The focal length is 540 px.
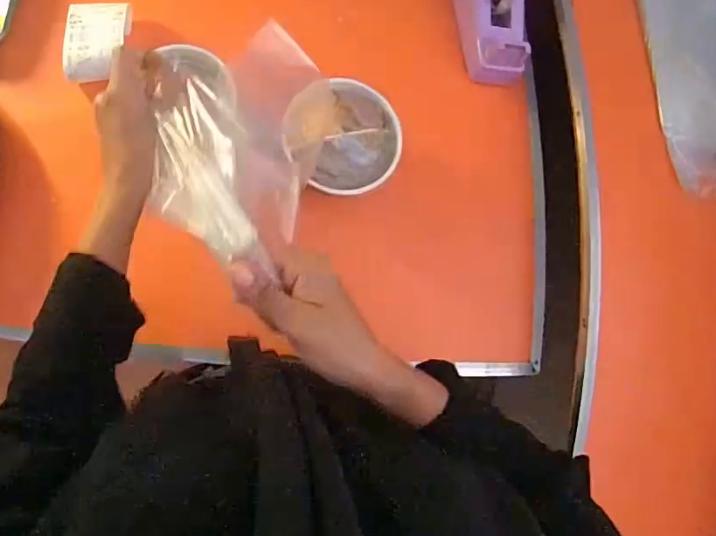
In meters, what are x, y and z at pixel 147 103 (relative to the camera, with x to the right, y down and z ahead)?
(-0.153, -0.123, 0.365)

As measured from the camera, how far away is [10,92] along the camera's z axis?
0.56 metres

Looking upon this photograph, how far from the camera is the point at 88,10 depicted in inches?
21.30

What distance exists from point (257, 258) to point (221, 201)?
45mm

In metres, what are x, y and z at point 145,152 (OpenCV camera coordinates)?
(-0.149, -0.083, 0.354)

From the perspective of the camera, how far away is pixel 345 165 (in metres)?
0.56

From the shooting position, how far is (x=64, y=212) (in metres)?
0.56

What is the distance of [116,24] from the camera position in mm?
547

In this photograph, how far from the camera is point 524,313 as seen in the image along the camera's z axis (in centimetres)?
64.5

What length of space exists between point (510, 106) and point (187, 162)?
0.47 meters

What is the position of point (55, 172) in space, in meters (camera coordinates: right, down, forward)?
(-0.354, -0.113, 0.558)

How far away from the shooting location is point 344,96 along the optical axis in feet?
1.85

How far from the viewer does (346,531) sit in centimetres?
37.1

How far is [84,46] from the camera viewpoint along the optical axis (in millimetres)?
534
